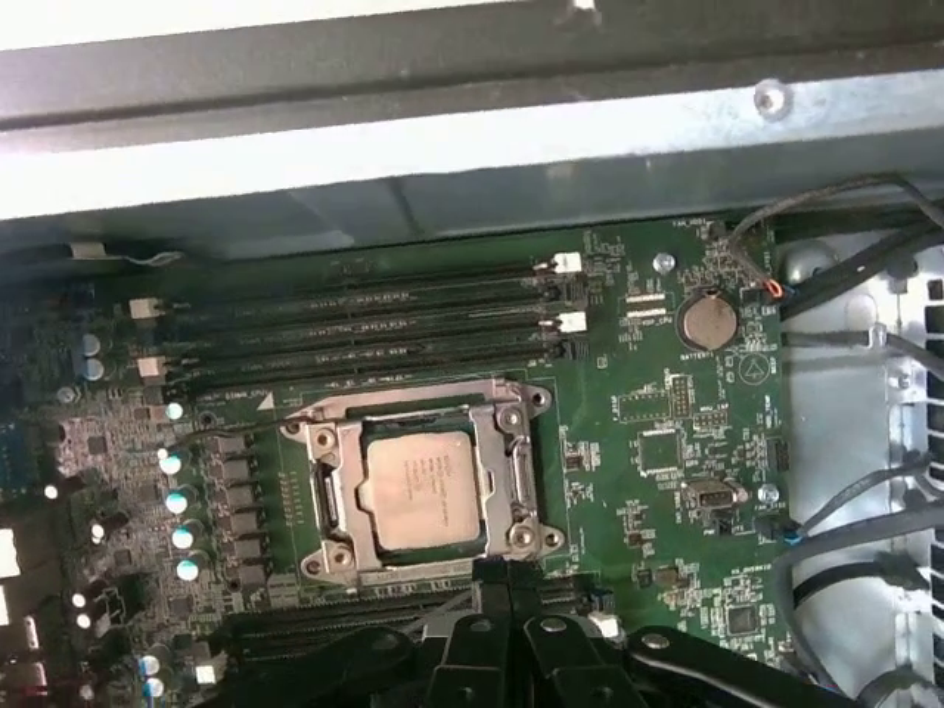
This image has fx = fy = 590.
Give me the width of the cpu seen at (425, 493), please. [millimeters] 44 mm
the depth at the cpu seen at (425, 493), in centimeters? 22.0 cm
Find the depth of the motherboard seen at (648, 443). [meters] 0.230 m
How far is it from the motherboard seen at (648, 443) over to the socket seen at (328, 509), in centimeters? 12.7 cm
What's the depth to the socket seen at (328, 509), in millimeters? 224 mm
